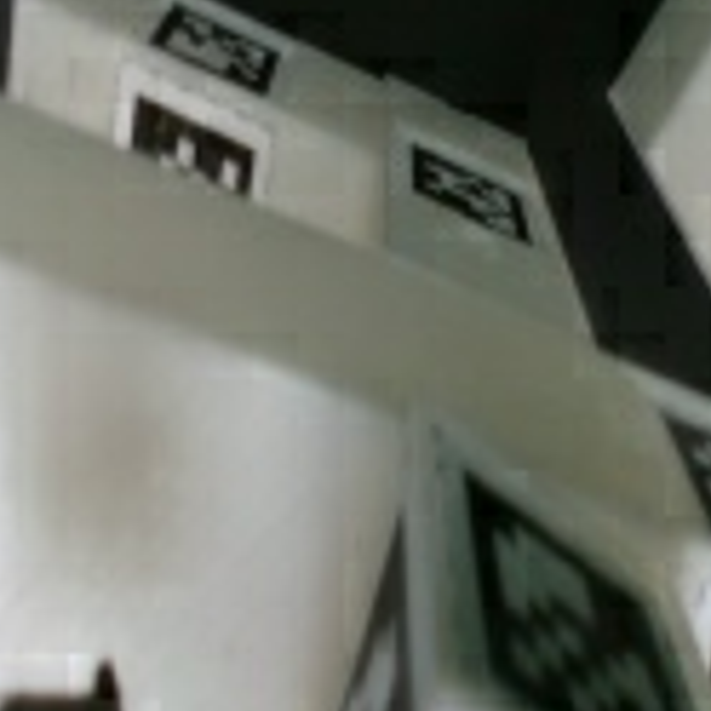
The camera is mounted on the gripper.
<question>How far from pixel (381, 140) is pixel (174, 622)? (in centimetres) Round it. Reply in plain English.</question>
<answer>The direct distance between pixel (174, 622) and pixel (381, 140) works out to 8 centimetres.</answer>
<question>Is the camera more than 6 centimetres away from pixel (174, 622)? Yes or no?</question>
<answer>Yes</answer>
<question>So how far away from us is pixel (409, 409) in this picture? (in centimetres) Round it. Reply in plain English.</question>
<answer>From the viewpoint of this photo, pixel (409, 409) is 9 centimetres away.</answer>
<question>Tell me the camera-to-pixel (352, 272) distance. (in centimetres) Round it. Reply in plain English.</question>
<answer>Seen from the camera, pixel (352, 272) lies at a depth of 11 centimetres.</answer>
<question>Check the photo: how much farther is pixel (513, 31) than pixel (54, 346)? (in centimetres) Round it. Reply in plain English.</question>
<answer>The depth gap between pixel (54, 346) and the farther pixel (513, 31) is 9 centimetres.</answer>
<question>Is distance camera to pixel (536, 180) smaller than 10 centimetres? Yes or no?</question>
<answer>No</answer>
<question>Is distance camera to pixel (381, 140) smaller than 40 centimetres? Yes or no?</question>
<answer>Yes</answer>
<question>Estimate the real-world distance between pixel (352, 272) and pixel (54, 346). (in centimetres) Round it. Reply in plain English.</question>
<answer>The actual distance between pixel (352, 272) and pixel (54, 346) is close to 3 centimetres.</answer>
